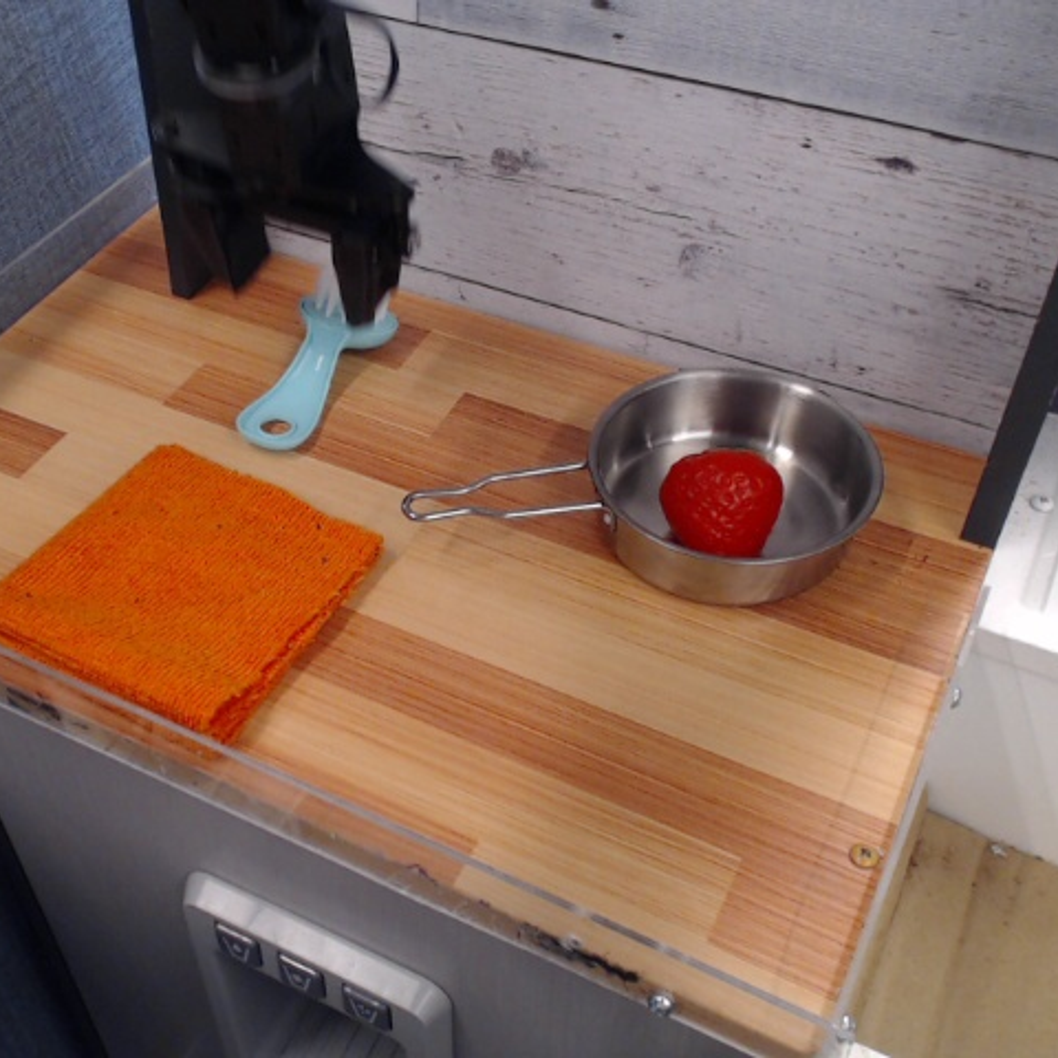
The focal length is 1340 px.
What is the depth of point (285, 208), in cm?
49.4
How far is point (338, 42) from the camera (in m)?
0.457
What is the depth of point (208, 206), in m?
0.498
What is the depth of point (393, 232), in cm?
48.0
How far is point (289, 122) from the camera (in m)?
0.448
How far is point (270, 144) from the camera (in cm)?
45.9
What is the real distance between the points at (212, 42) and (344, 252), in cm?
8.6
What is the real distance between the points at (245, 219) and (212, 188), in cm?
2.5
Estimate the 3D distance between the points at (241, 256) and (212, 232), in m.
0.022
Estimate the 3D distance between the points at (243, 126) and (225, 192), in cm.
4.7
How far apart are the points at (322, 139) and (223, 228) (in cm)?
6.1
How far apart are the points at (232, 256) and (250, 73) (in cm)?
9.8
